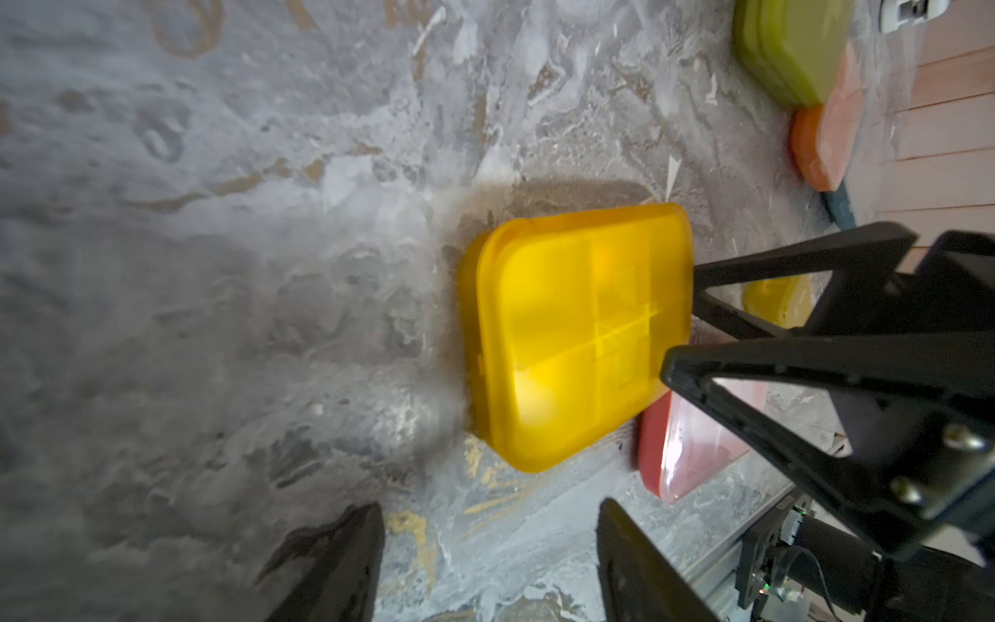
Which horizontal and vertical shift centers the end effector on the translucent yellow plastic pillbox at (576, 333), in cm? 2.6cm to the right, 3.8cm up
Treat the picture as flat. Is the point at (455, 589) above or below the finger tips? below
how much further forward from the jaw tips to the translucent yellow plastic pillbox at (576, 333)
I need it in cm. 2.7cm
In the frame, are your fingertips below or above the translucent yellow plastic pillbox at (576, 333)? below
